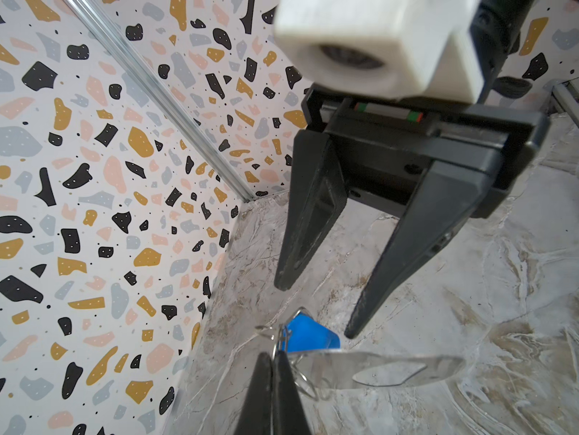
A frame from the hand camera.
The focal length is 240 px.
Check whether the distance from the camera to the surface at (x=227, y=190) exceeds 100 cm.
no

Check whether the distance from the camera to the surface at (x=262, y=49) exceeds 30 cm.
yes

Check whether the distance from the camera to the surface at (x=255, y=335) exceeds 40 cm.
yes

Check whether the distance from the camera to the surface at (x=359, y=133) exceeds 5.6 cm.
yes

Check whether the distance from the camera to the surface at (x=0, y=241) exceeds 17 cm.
yes

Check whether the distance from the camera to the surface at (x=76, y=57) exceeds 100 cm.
no

